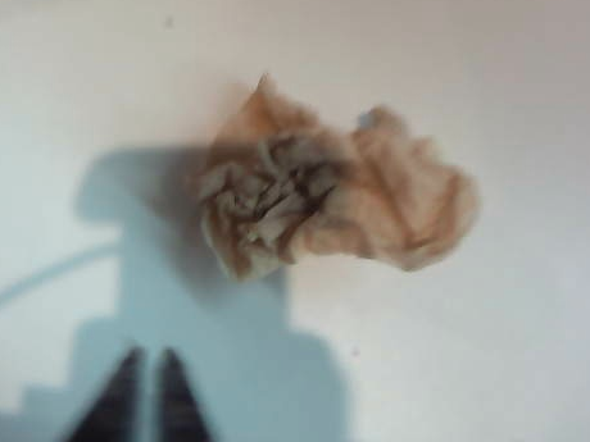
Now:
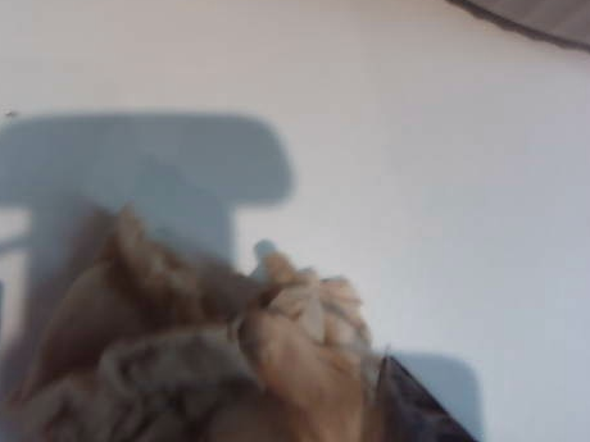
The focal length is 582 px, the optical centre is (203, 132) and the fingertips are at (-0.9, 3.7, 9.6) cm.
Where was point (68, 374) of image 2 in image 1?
[230, 160]
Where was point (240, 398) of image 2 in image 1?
[350, 182]
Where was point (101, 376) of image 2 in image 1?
[256, 155]
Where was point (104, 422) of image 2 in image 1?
[254, 192]
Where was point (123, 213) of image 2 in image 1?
[263, 78]
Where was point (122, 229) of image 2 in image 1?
[263, 87]
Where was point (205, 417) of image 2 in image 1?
[325, 192]
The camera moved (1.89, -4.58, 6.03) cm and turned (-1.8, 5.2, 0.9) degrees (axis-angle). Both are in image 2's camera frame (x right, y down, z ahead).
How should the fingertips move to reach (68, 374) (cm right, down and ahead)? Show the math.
Same point in image 1: (230, 160)
Lens distortion: small
With the camera's turn undone = (230, 160) rotated by (1.8, -5.2, -0.9) degrees = (177, 142)
Disparity in y = 142 − 374 = -232 px
Pixels from centre = 142 − 132 = 10 px
Depth = (focal length × move down − pixels from centre × move ahead) / disparity = (582 × (-4.58) − 10 × 6.03) / (-232) = (-2665.56 − 60.3) / (-232) = -2725.86 / (-232) = 11.7 cm
Right of the camera = (x − centre x) × depth / focal length = (68 − 203) × 11.7 / 582 = -2.7 cm
Down from the camera = (y − centre y) × depth / focal length = (374 − 132) × 11.7 / 582 = 4.9 cm
Offset = (right, down, depth) − fingertips = (-2.7, 4.9, 11.7) − (-0.9, 3.7, 9.6) = (-1.8, 1.2, 2.1) cm
Would closing now pinch that exact spot? no
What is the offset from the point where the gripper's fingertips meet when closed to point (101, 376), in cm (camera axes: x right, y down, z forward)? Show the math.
Same point in image 1: (256, 155)
Lens distortion: small
With the camera's turn undone = (256, 155) rotated by (1.8, -5.2, -0.9) degrees = (203, 136)
Disparity in y = 136 − 376 = -240 px
Pixels from centre = 136 − 132 = 4 px
Depth = (focal length × move down − pixels from centre × move ahead) / disparity = (582 × (-4.58) − 4 × 6.03) / (-240) = (-2665.56 − 24.12) / (-240) = -2689.68 / (-240) = 11.2 cm
Right of the camera = (x − centre x) × depth / focal length = (101 − 203) × 11.2 / 582 = -2.0 cm
Down from the camera = (y − centre y) × depth / focal length = (376 − 132) × 11.2 / 582 = 4.7 cm
Offset = (right, down, depth) − fingertips = (-2.0, 4.7, 11.2) − (-0.9, 3.7, 9.6) = (-1.1, 1.0, 1.6) cm
Would closing now pinch that exact spot? maybe
